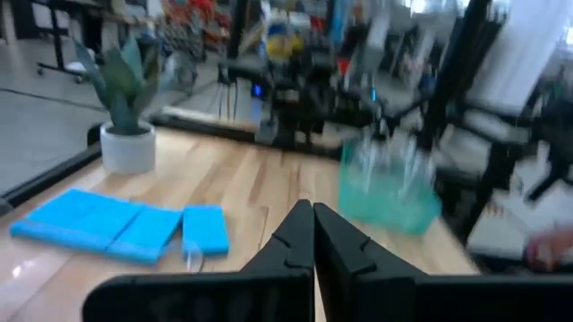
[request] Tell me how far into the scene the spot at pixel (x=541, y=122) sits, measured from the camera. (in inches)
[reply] Close to 27.9 in.
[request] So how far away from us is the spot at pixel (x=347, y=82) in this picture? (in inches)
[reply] Looks like 23.7 in.
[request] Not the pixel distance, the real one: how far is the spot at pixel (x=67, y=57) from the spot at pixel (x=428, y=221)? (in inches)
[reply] Just about 185.8 in.
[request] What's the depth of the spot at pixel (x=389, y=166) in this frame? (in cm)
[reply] 53.4 cm, roughly.
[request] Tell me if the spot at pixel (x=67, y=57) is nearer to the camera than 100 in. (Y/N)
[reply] N.
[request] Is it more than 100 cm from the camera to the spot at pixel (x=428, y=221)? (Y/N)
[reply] N.
